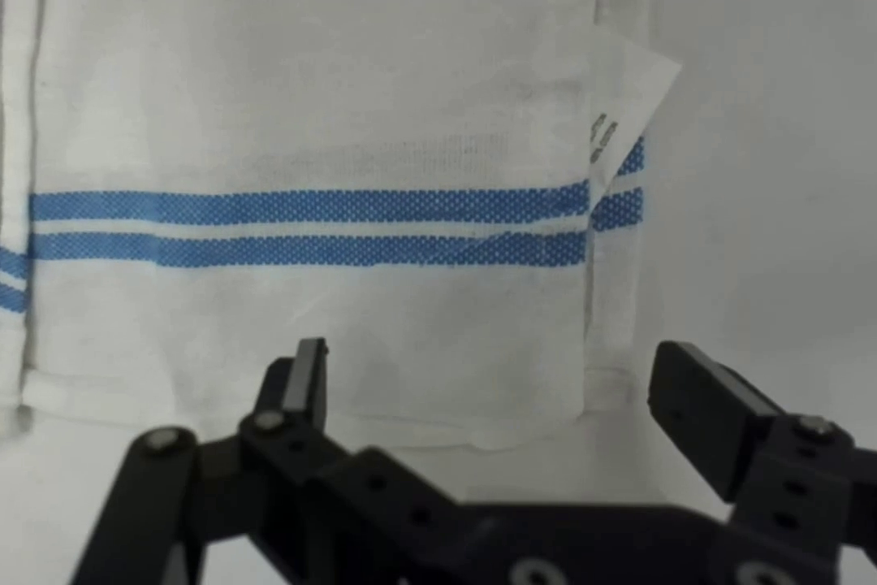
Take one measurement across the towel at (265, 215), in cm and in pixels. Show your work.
True size: about 18.6 cm
Endpoints: (31, 208), (587, 225)
Size in pixels = sqrt((587 - 31)^2 + (225 - 208)^2) = 556 px
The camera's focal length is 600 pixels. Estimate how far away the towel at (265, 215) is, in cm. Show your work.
Distance from the camera = focal length * true size / size in pixels = 600 * 18.6 / 556 = 20.1 cm
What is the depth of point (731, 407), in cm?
12.8
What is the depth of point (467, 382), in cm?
19.1
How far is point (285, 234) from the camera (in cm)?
19.2
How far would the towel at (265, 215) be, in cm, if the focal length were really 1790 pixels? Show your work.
Distance from the camera = focal length * true size / size in pixels = 1790 * 18.6 / 556 = 59.9 cm
